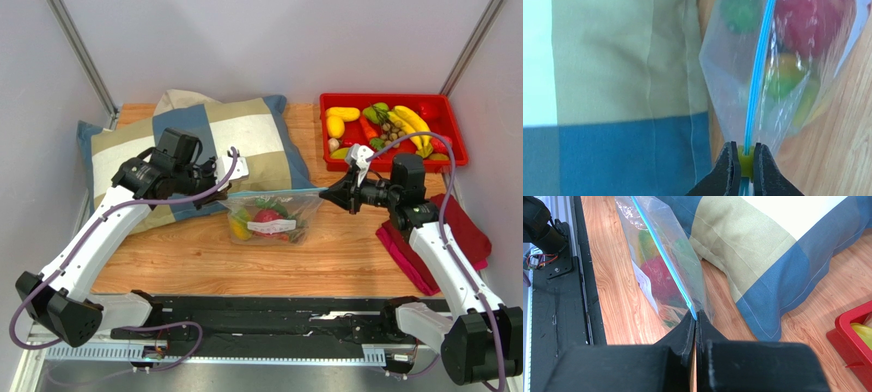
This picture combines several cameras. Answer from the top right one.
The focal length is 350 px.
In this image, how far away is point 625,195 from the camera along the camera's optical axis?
295mm

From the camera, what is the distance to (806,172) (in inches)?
14.20

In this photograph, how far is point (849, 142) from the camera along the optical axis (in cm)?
34.6

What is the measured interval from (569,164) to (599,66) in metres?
0.080

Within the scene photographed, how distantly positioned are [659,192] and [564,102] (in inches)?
4.24

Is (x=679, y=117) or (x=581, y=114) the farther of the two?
(x=679, y=117)

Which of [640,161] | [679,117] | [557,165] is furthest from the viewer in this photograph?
[679,117]

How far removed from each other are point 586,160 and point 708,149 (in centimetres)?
12.4

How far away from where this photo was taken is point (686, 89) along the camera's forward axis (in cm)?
35.2

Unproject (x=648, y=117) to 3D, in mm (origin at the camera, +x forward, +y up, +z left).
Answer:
(311, -17, 41)

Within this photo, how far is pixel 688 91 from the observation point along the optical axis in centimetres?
35.3

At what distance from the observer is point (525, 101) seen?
0.285 m

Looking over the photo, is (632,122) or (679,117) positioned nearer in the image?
(632,122)

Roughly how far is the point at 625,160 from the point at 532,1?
0.142 m

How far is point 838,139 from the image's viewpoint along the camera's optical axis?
349 mm

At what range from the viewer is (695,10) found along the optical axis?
1.170ft

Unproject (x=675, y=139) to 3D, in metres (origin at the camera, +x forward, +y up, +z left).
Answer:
(0.328, -0.039, 0.020)

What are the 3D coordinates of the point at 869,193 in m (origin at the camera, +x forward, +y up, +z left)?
(0.340, -0.101, -0.182)

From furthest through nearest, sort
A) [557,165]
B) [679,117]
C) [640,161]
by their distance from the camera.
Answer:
[679,117] → [640,161] → [557,165]

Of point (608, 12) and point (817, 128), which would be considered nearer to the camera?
point (608, 12)

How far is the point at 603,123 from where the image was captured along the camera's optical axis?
0.291m

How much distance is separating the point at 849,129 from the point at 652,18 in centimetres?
22.5

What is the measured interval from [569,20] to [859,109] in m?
0.281
